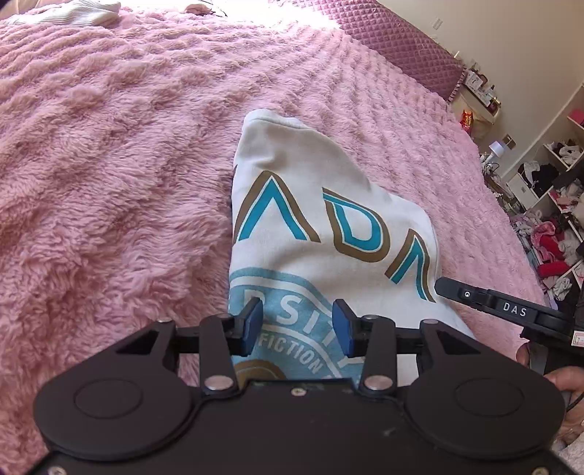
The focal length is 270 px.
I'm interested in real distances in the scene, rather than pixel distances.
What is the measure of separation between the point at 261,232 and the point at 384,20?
1.936 meters

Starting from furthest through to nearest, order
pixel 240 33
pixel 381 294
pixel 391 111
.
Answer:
pixel 391 111 > pixel 240 33 > pixel 381 294

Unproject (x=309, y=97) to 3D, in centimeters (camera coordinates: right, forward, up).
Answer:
(1.8, 47.8, 26.9)

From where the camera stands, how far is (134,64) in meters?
0.255

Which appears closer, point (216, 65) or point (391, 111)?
point (216, 65)

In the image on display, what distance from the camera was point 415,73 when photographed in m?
1.501

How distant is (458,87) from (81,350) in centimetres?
223.1

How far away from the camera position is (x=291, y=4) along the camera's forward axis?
4.191 ft

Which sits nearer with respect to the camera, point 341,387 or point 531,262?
point 341,387

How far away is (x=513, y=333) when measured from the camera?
332 mm

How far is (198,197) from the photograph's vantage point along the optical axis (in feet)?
0.647

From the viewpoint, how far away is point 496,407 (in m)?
0.041

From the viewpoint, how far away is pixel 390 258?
9.05 inches

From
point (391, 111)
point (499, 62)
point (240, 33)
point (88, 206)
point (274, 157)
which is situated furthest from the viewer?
point (499, 62)

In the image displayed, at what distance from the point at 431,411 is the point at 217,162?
238mm

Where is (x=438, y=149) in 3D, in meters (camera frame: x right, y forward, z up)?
(0.491, 0.842, 0.311)

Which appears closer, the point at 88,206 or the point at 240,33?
the point at 88,206

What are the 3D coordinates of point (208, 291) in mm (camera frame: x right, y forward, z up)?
(-56, 157, -33)

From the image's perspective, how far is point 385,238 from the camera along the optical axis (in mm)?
242

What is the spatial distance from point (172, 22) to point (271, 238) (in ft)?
2.458

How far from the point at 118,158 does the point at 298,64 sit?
66.6 centimetres

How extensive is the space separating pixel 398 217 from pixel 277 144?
0.480 ft

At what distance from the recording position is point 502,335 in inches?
12.08
